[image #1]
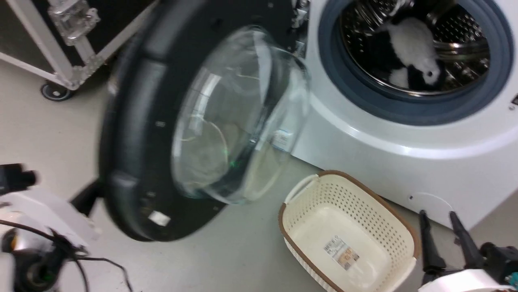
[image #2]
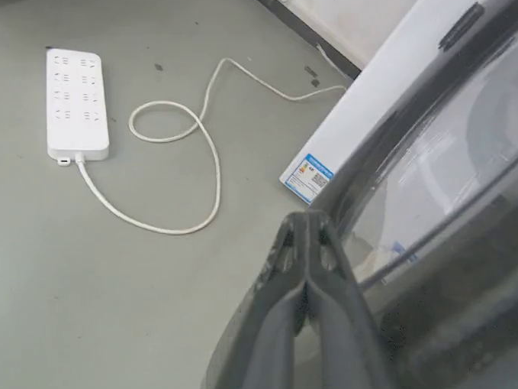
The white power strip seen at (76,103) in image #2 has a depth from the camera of 72.1 cm.
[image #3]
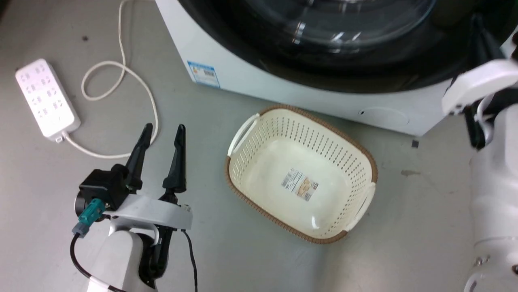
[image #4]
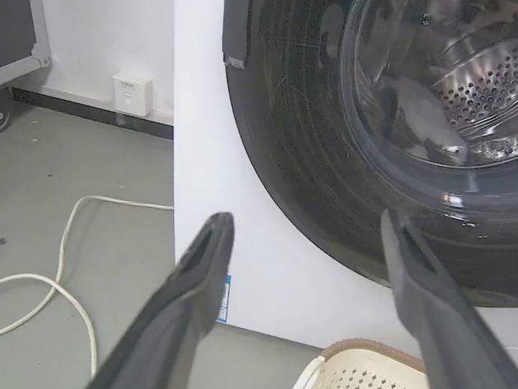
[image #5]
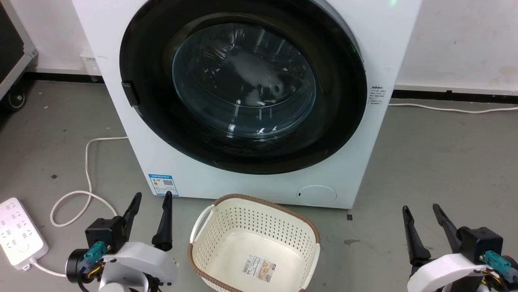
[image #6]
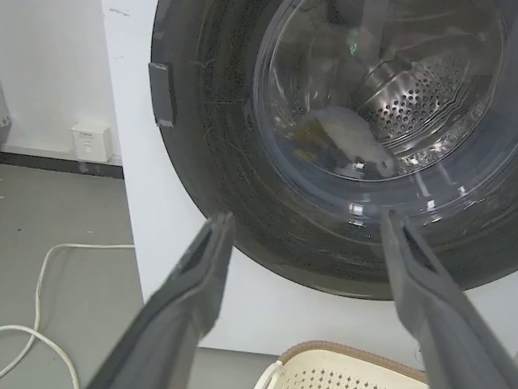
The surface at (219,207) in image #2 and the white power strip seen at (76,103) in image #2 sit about 31.5 cm from each other.
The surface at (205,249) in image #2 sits 68.3 cm from the camera.
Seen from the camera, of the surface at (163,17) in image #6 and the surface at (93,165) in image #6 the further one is the surface at (93,165) in image #6.
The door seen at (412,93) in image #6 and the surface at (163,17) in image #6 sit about 27.0 cm from each other.
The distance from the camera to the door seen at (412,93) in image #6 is 40.6 cm.
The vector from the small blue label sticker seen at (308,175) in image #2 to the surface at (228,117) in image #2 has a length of 25.8 cm.
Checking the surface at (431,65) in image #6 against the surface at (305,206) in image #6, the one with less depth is the surface at (431,65) in image #6.
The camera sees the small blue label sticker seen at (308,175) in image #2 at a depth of 73.2 cm.
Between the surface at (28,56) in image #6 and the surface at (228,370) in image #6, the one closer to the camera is the surface at (228,370) in image #6.
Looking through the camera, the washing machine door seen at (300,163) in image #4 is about 36.3 cm away.
